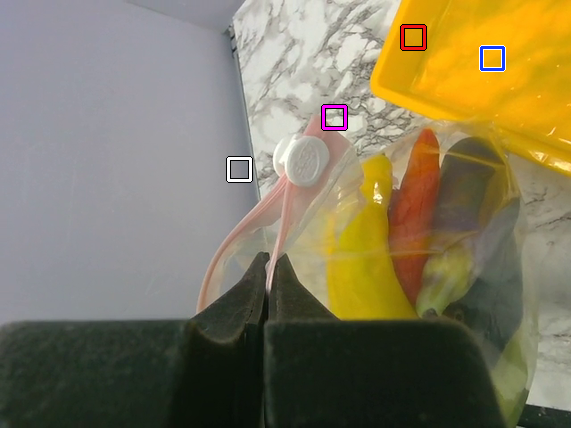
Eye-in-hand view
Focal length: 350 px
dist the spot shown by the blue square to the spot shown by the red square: 0.084 metres
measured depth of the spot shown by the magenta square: 0.519 metres
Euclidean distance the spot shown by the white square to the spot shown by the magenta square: 0.273 metres
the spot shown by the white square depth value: 0.726 metres
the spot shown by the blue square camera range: 0.348 metres
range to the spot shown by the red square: 0.378 metres
